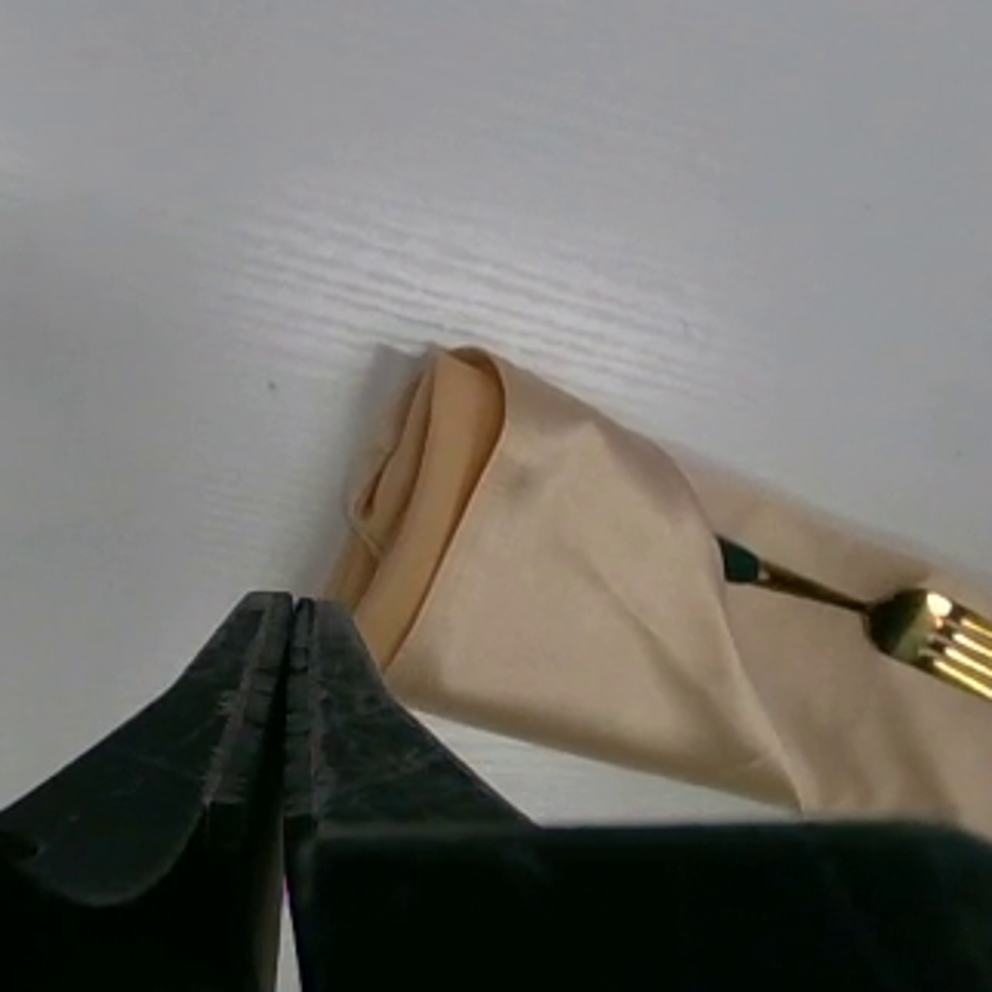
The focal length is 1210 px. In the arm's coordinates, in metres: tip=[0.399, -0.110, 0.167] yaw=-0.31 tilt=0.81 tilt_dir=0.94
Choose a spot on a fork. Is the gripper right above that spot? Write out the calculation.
Fork: at (944, 639)
Spot straight below the gripper: (118, 476)
Error right in the picture ~ 0.241 m
Error up in the picture ~ -0.058 m
Picture right, in the arm's axes = (cos(yaw), sin(yaw)) = (cos(-0.31), sin(-0.31)) = (0.952, -0.305)
Picture up, in the arm's axes = (-sin(yaw), cos(yaw)) = (0.305, 0.952)
Move = error right * picture right + error up * picture up = 0.241 * (0.952, -0.305) + (-0.058) * (0.305, 0.952) = (0.212, -0.129) m
Target = tip + move = (0.399, -0.110) + (0.212, -0.129) = (0.611, -0.239) m
Length of the move = sqrt(0.212**2 + (-0.129)**2) = 0.248 m
Lined up (within 0.02 m)? 0.248 >= 0.02, so no
